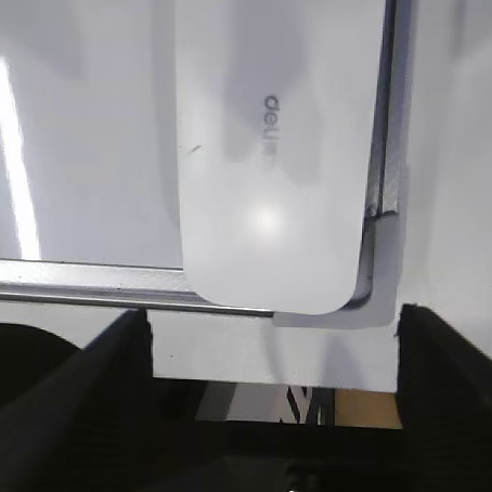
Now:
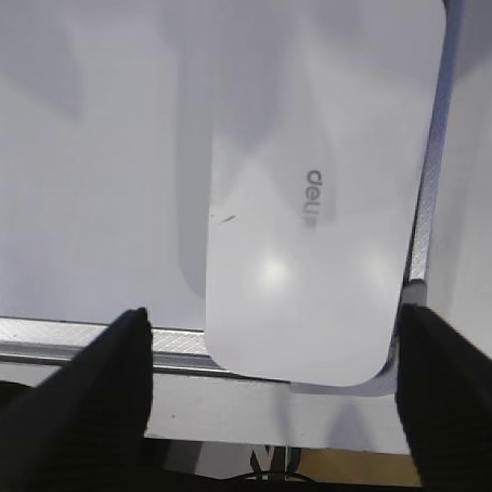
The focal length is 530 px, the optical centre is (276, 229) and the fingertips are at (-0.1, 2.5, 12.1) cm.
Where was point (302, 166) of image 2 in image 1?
[259, 92]
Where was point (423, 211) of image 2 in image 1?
[390, 143]
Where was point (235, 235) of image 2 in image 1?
[203, 167]
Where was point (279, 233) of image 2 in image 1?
[242, 162]
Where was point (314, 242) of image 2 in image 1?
[276, 169]
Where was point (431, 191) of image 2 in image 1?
[399, 121]
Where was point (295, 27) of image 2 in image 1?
out of view
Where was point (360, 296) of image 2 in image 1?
[323, 222]
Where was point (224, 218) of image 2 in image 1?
[191, 148]
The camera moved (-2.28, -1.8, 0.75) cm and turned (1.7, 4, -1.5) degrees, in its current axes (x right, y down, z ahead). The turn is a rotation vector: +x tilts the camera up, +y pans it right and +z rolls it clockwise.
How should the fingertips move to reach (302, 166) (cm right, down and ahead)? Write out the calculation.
Same point in image 1: (259, 92)
Lens distortion: small
With the camera's turn undone = (259, 92) rotated by (-1.7, -4, 1.5) degrees = (225, 107)
Parallax in x = 225 - 302 = -77 px
Pixels from centre = 225 - 276 = -51 px
Depth = (focal length · move right - pixels from centre · move ahead) / parallax = (530 · (-2.28) - (-51) · 0.75) / (-77) = (-1208.4 - (-38.25)) / (-77) = -1170.15 / (-77) = 15.2 cm
Right of the camera = (x - centre x) · depth / focal length = (302 - 276) · 15.2 / 530 = 0.7 cm
Down from the camera = (y - centre y) · depth / focal length = (166 - 229) · 15.2 / 530 = -1.8 cm
Offset = (right, down, depth) - fingertips = (0.7, -1.8, 15.2) - (-0.1, 2.5, 12.1) = (0.8, -4.3, 3.1) cm
Between the fingers? no
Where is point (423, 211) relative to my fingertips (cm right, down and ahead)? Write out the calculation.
Same point in image 1: (390, 143)
Lens distortion: small
With the camera's turn undone = (390, 143) rotated by (-1.7, -4, 1.5) degrees = (353, 163)
Parallax in x = 353 - 423 = -70 px
Pixels from centre = 353 - 276 = 77 px
Depth = (focal length · move right - pixels from centre · move ahead) / parallax = (530 · (-2.28) - 77 · 0.75) / (-70) = (-1208.4 - 57.75) / (-70) = -1266.15 / (-70) = 18.1 cm
Right of the camera = (x - centre x) · depth / focal length = (423 - 276) · 18.1 / 530 = 5.0 cm
Down from the camera = (y - centre y) · depth / focal length = (211 - 229) · 18.1 / 530 = -0.6 cm
Offset = (right, down, depth) - fingertips = (5.0, -0.6, 18.1) - (-0.1, 2.5, 12.1) = (5.1, -3.1, 6.0) cm
Between the fingers? no
